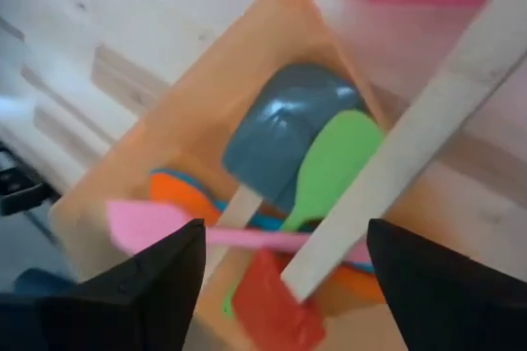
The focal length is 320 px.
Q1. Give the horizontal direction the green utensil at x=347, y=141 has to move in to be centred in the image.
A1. left

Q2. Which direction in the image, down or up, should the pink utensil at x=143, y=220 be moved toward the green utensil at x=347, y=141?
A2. up

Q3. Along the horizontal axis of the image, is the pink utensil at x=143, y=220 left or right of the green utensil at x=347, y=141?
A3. left

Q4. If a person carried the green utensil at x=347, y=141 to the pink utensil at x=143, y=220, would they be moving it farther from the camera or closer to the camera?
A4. farther

